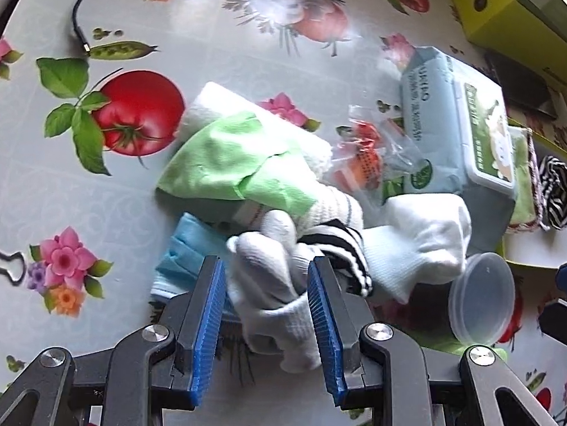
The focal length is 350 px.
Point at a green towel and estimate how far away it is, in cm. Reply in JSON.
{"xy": [232, 160], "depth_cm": 19.0}
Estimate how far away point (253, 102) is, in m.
0.255
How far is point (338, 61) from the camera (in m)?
0.289
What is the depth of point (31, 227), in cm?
19.0
